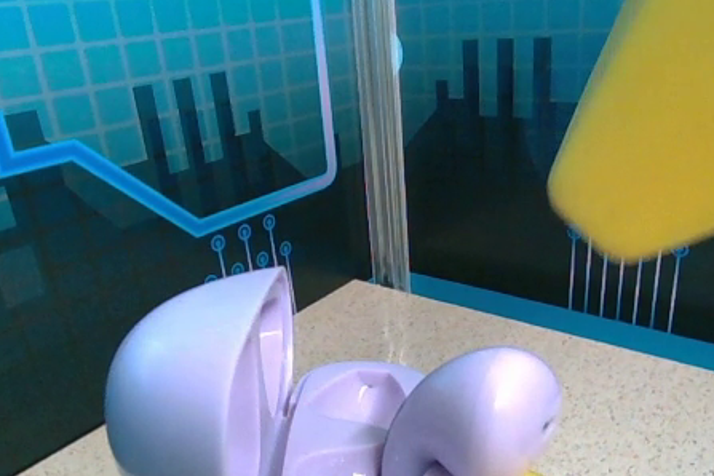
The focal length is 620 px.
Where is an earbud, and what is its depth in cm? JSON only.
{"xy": [479, 417], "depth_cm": 6.0}
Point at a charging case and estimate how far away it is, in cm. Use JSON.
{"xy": [224, 449], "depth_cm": 5.2}
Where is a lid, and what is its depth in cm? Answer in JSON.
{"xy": [200, 374], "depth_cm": 5.6}
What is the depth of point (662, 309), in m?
0.662
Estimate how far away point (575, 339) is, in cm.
65.5
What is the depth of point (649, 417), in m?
0.528
